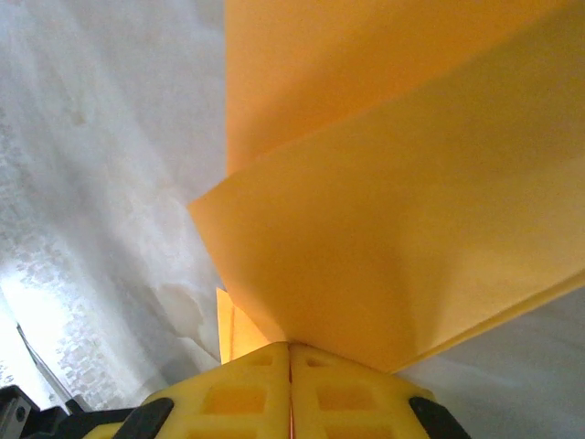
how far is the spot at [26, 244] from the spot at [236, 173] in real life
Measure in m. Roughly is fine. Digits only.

0.28

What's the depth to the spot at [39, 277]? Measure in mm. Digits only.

293

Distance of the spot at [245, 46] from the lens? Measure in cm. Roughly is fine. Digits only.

7

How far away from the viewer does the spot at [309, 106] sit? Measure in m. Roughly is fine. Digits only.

0.06

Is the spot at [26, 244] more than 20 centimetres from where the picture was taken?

Yes

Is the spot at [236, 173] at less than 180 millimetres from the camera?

Yes

